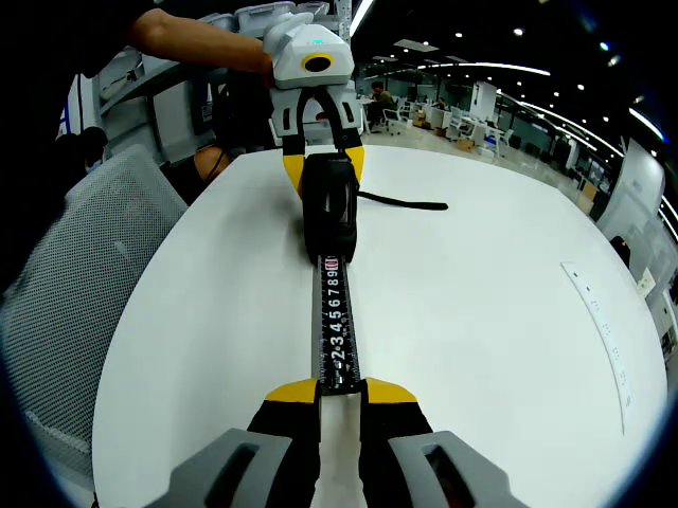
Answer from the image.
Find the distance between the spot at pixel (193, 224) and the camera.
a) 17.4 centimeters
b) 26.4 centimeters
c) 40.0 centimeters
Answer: b
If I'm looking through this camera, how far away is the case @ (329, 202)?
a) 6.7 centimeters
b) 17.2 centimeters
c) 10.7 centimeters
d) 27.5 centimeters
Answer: b
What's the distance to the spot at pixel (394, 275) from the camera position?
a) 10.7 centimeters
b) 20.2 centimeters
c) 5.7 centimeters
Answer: b
